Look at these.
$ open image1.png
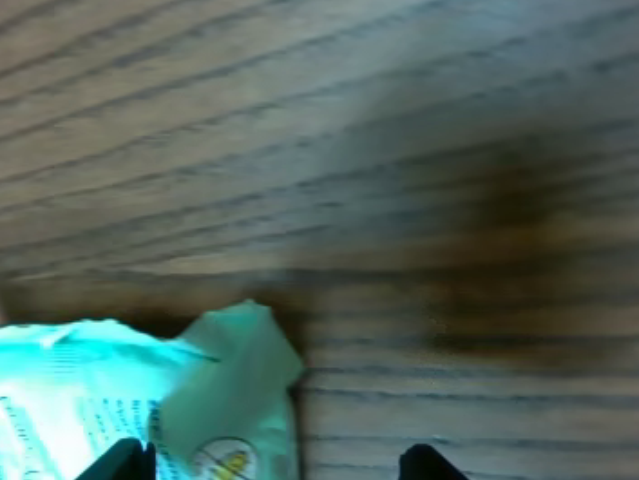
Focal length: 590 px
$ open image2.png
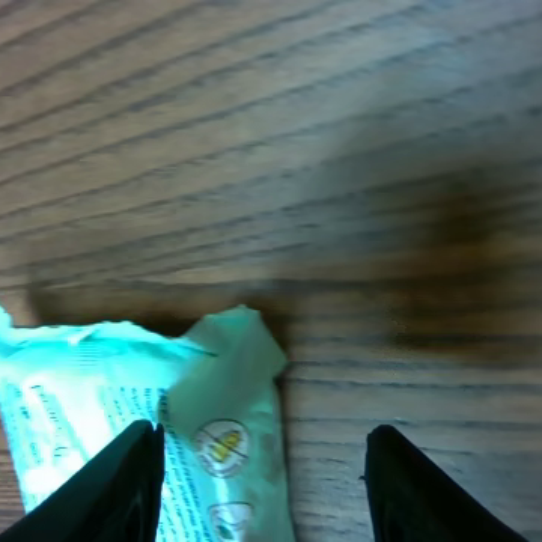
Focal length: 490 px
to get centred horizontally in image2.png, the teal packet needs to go right.
